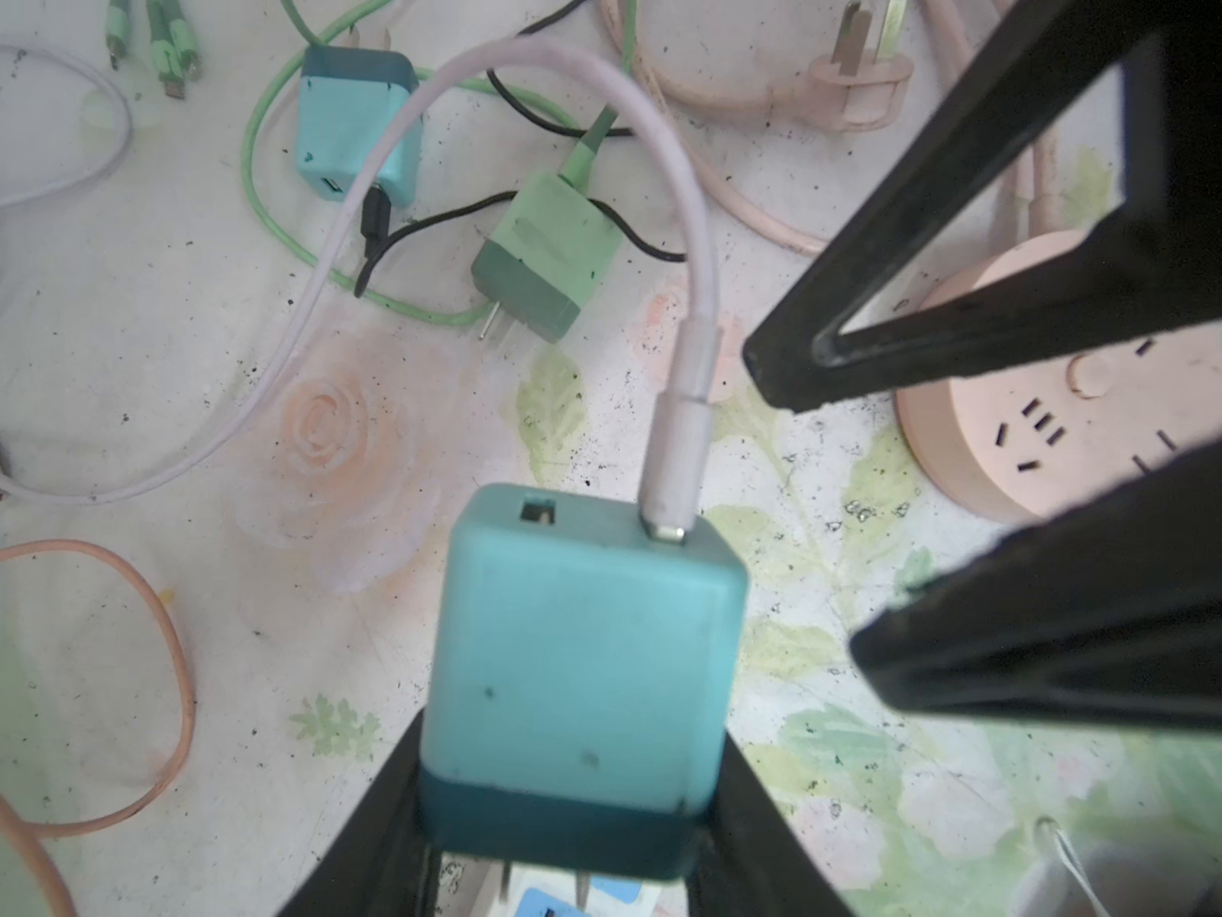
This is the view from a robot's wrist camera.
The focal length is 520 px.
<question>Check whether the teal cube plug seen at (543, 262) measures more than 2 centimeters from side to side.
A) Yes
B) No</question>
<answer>A</answer>
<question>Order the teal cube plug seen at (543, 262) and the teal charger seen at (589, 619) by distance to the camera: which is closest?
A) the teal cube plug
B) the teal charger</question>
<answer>B</answer>
